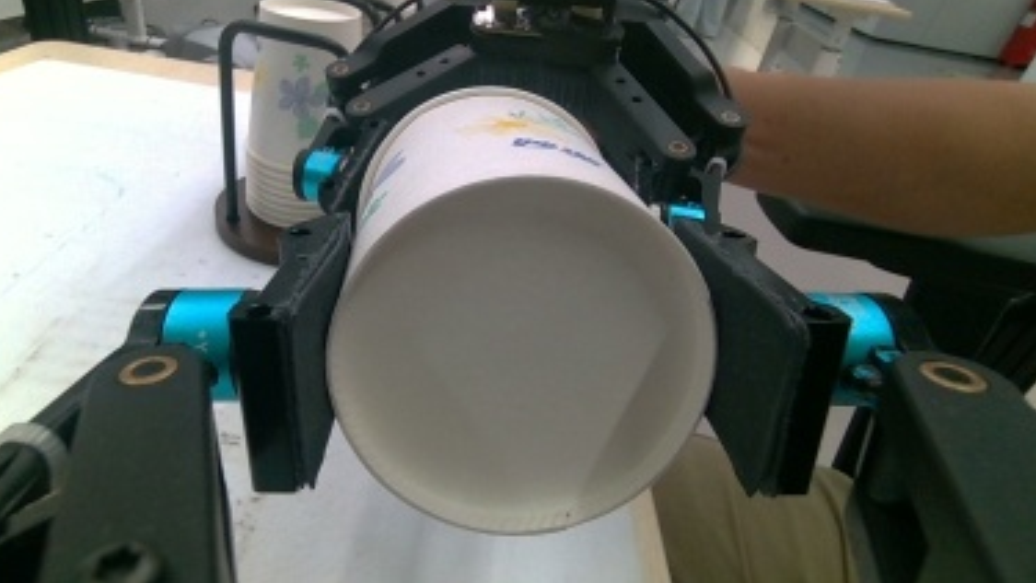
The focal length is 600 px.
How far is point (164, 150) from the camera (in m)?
0.440
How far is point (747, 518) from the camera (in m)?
0.346
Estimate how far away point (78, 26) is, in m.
1.245
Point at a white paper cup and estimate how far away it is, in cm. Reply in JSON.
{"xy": [523, 352], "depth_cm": 8.6}
